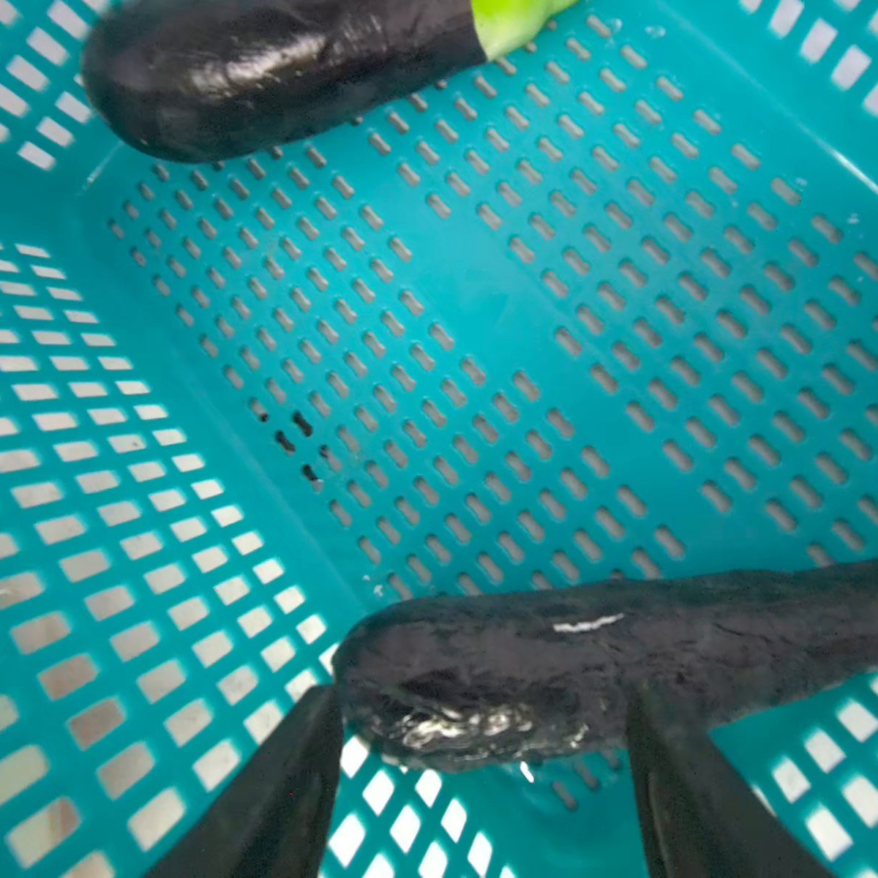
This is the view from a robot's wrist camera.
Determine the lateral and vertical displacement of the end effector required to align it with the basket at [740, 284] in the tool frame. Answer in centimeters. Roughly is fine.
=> 8 to the right and 5 up
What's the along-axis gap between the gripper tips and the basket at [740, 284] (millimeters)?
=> 97
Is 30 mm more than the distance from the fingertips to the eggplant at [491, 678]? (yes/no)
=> yes
